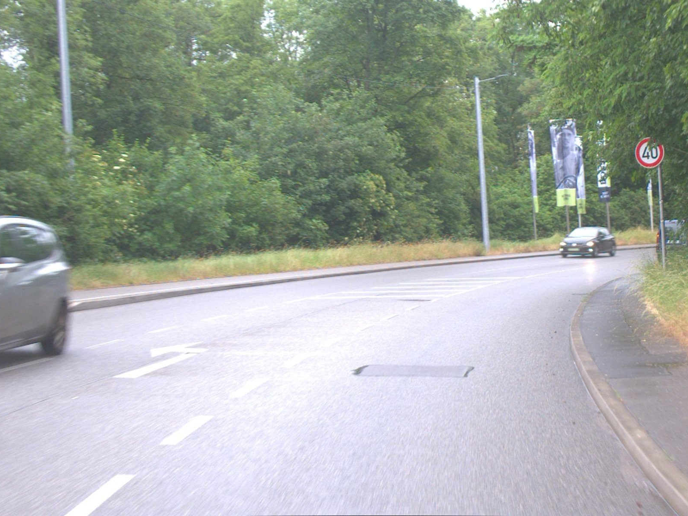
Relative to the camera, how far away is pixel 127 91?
199 ft

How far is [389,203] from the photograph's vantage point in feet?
220

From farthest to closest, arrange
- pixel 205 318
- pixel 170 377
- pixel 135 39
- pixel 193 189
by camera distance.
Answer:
pixel 135 39 → pixel 193 189 → pixel 205 318 → pixel 170 377

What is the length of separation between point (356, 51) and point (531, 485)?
6571 cm

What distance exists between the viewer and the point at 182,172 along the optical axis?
55853mm

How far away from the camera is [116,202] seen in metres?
43.1

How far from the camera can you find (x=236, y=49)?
7663cm

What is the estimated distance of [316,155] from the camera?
64073mm

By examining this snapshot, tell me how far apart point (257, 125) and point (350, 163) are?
21.1ft

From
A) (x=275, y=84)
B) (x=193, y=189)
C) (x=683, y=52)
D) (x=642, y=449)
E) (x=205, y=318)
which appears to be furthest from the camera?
(x=275, y=84)

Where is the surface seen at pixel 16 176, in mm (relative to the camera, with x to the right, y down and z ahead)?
(-8102, -2015, 36530)

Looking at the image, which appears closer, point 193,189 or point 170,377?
point 170,377

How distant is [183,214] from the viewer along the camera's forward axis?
54.7m

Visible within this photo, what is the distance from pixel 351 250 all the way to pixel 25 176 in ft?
80.0

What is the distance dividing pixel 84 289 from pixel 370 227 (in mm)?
48930

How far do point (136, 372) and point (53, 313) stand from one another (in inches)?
61.0

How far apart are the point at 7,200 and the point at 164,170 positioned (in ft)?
67.5

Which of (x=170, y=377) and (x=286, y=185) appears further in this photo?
(x=286, y=185)

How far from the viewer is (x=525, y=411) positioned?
1280 centimetres

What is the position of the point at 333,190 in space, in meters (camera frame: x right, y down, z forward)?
(-0.48, -2.95, 64.92)

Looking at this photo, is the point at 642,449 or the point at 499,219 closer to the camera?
the point at 642,449

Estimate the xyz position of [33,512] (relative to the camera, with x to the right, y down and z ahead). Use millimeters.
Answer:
(-1671, 1361, 7959)

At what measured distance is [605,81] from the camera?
26155 millimetres
